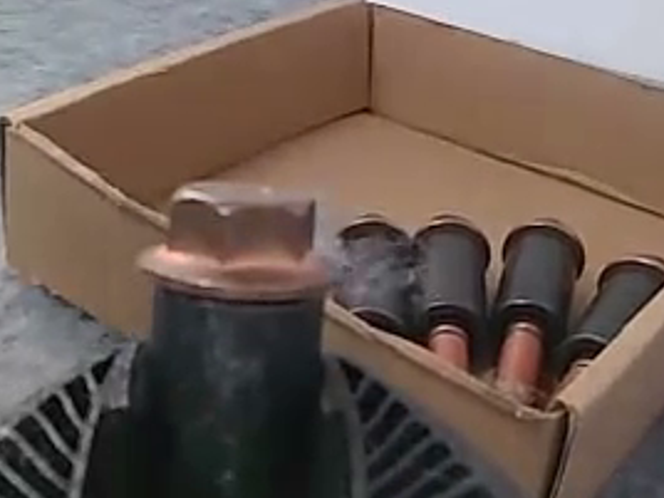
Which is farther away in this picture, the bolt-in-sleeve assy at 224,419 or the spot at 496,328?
the spot at 496,328

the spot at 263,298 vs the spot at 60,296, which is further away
the spot at 60,296

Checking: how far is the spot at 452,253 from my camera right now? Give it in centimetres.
roughly 26.5 cm

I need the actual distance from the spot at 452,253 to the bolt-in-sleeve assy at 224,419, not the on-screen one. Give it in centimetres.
roughly 15.6 cm

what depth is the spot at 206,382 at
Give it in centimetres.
roughly 11.3 cm

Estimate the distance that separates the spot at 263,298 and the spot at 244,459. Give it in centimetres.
roughly 1.7 cm

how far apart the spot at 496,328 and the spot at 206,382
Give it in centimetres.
roughly 14.7 cm

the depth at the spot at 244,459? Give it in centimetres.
roughly 11.6 cm

